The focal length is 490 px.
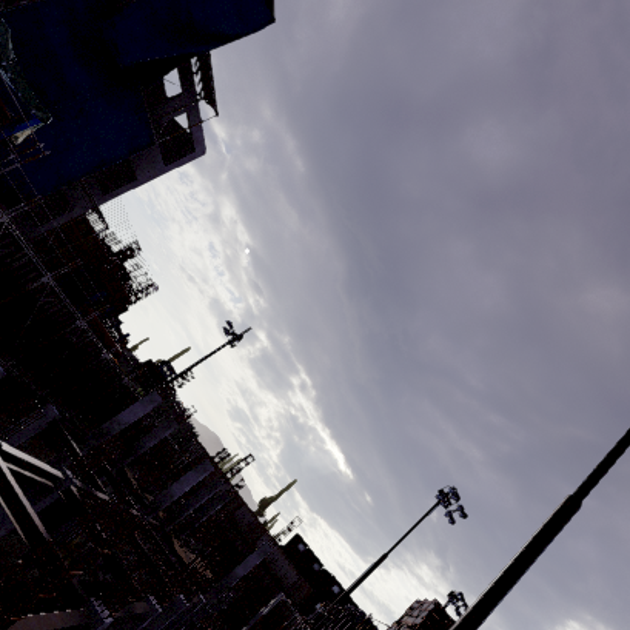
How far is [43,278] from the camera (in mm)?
22281

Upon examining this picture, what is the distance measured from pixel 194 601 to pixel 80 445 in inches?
402

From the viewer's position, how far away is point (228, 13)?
24.5 metres

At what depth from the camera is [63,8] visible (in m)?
20.3

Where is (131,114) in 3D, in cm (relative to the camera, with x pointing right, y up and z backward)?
(-874, 955, -2529)

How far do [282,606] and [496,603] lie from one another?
154ft

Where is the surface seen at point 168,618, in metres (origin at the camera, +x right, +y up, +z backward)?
(-5.54, -11.70, -18.52)

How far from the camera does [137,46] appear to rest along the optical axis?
74.3 ft

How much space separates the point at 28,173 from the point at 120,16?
26.7 feet

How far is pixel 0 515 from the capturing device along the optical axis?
51.0 ft

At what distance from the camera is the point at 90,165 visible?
25.8 meters

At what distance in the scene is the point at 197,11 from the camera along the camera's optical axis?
23.4 metres

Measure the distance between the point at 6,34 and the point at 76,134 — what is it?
1574 centimetres

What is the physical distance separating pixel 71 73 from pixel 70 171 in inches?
191

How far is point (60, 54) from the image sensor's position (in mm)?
21337

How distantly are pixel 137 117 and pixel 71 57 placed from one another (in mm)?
4231

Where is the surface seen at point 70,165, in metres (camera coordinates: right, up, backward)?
(-11.64, 7.04, -25.13)

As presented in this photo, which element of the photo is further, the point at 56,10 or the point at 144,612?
the point at 56,10

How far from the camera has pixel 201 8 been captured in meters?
23.4
